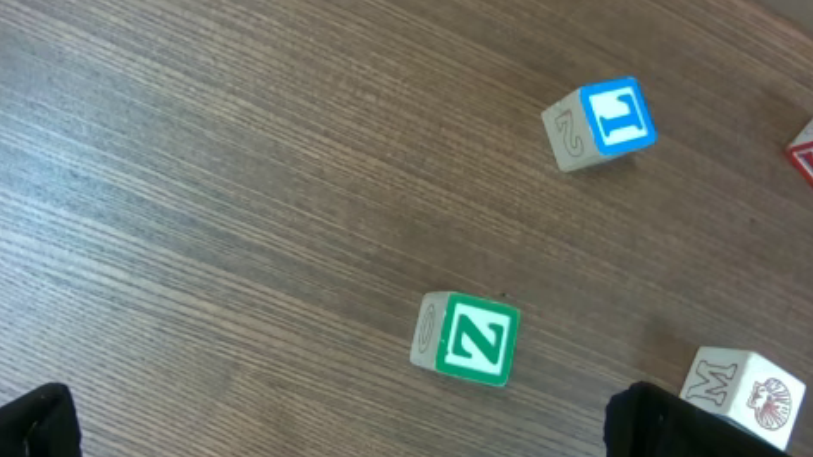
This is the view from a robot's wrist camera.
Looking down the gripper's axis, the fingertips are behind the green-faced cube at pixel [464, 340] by 9.5 centimetres.
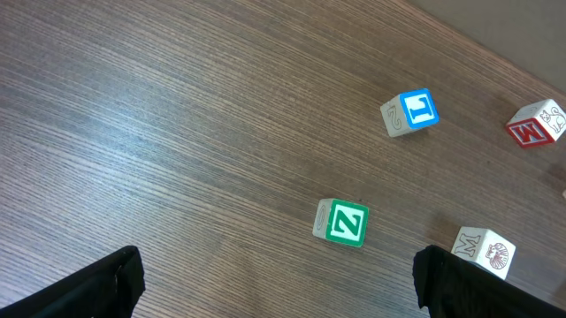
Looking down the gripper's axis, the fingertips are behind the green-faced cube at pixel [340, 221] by 9.7 centimetres.
